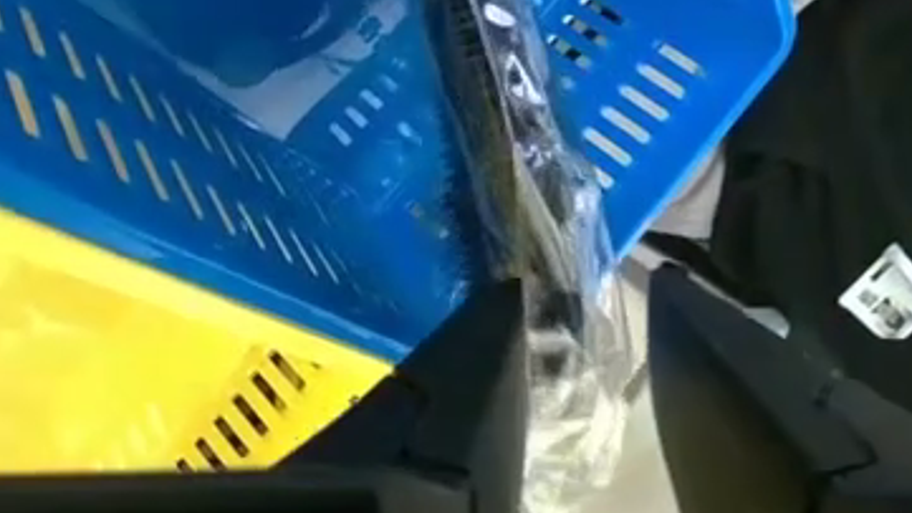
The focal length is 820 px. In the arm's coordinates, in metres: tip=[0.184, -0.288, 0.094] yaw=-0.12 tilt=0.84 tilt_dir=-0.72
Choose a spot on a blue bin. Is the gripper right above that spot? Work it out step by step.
Blue bin: at (114, 44)
Spot straight below the gripper: (230, 5)
Offset right in the picture: about -0.024 m
Offset up in the picture: about 0.007 m (as if seen from straight overhead; perspective puts the point's pixel below the landing spot)
Picture right, in the arm's axes = (cos(yaw), sin(yaw)) = (cos(-0.12), sin(-0.12)) = (0.993, -0.120)
Picture up, in the arm's axes = (-sin(yaw), cos(yaw)) = (0.120, 0.993)
Move = offset right * picture right + offset up * picture up = -0.024 * (0.993, -0.120) + 0.007 * (0.120, 0.993) = (-0.023, 0.010) m
Target = tip + move = (0.184, -0.288) + (-0.023, 0.010) = (0.161, -0.278) m
Distance to move = sqrt((-0.023)^2 + 0.010^2) = 0.025 m
Lined up (within 0.02 m)? 0.025 >= 0.02, so no
